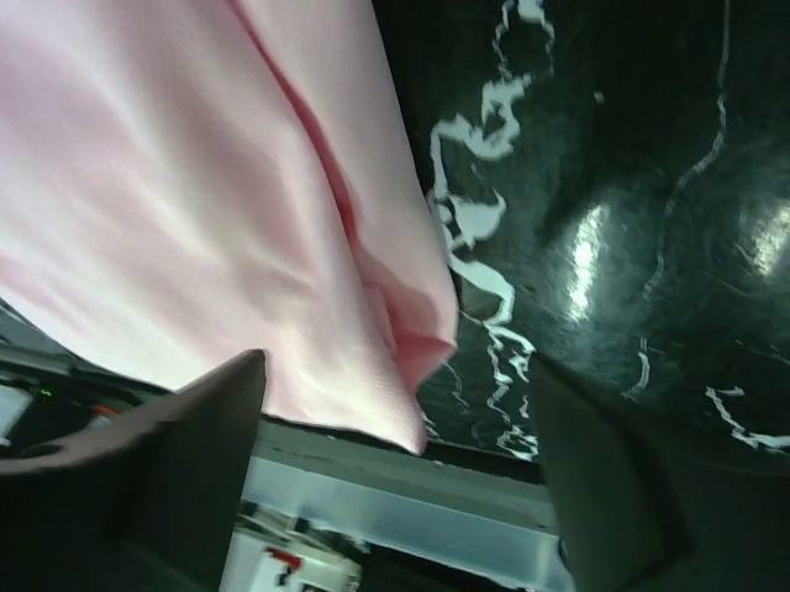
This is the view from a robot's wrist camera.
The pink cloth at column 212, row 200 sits 7.0 cm from the gripper's fingertips.
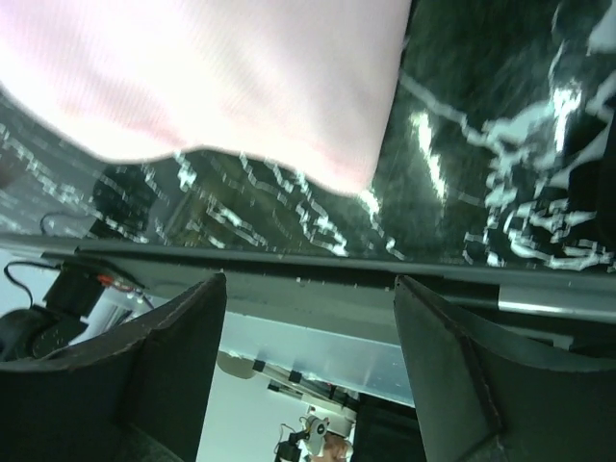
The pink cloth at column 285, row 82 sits 7.5 cm from the gripper's fingertips.
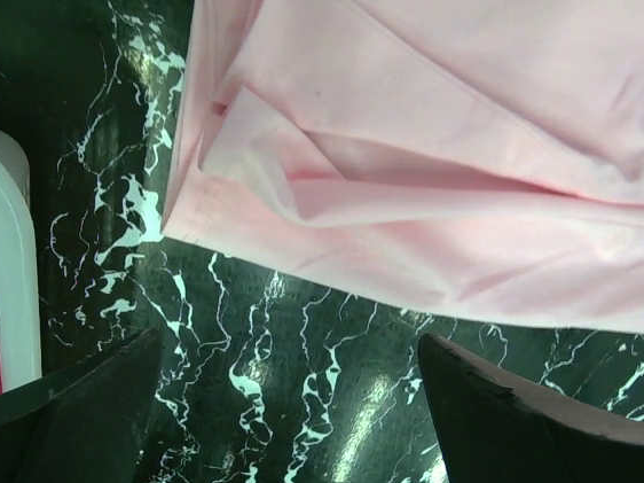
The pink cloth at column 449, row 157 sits 14.5 cm from the gripper's fingertips.
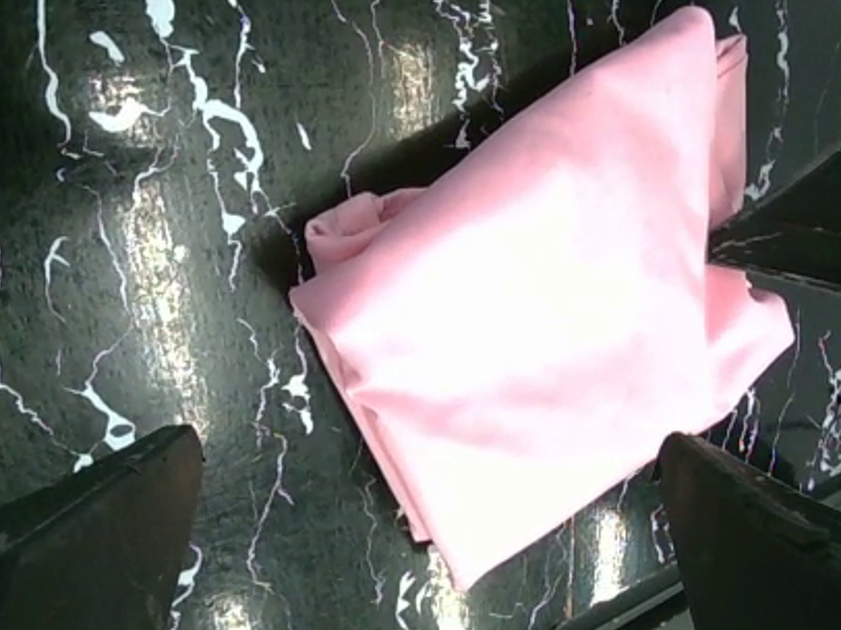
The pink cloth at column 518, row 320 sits 17.0 cm from the gripper's fingertips.
